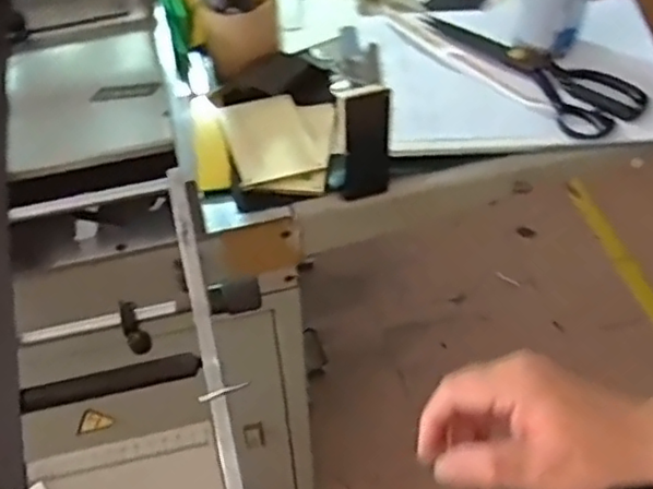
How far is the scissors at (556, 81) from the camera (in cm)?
72.5
